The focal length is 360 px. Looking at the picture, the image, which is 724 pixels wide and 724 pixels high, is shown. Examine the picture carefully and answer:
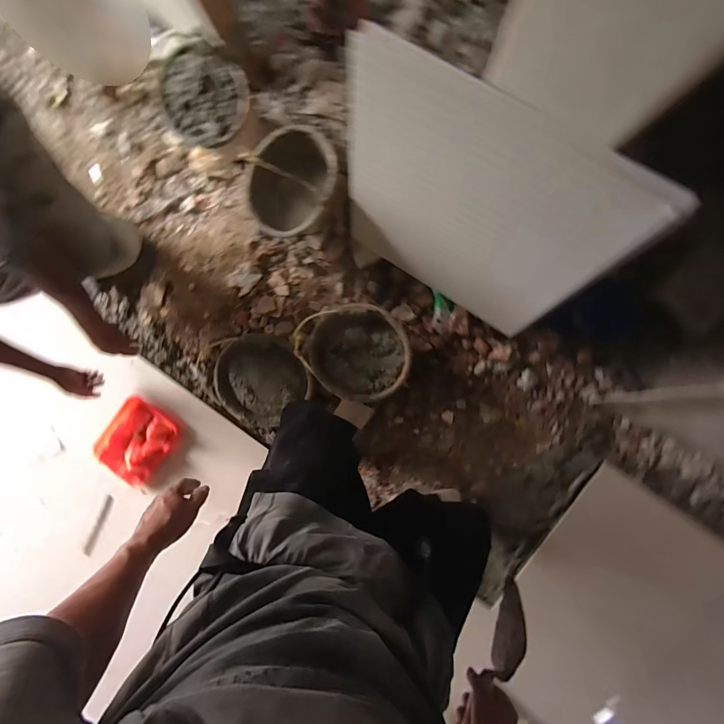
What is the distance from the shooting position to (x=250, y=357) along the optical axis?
103.8 centimetres

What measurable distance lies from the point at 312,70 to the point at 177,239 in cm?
70.4

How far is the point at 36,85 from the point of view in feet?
3.936

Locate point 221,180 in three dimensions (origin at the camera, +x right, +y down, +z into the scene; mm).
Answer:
(-469, -603, 1188)

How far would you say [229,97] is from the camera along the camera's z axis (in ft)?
3.194

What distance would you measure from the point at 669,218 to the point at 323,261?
883 millimetres

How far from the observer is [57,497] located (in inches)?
50.48

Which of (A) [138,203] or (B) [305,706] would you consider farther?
(A) [138,203]

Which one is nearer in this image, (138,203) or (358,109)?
(358,109)

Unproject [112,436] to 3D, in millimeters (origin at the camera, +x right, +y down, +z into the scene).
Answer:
(-793, 238, 1137)

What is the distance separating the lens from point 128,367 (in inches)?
45.95

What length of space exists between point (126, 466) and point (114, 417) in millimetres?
167

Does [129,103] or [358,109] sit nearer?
[358,109]

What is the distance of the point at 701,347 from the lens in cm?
111.6

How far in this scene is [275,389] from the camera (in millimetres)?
1045

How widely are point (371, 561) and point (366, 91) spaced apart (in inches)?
31.19

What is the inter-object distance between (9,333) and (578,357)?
169.4cm

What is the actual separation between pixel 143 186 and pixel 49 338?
57.7cm

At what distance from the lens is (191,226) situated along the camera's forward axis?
120.9 centimetres

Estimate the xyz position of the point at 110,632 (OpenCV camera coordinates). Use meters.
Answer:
(-0.253, 0.272, 0.359)

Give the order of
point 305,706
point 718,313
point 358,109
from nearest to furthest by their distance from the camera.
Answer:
point 305,706
point 358,109
point 718,313

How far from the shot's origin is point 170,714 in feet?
0.571

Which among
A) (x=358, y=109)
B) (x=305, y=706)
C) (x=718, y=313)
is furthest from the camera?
(x=718, y=313)
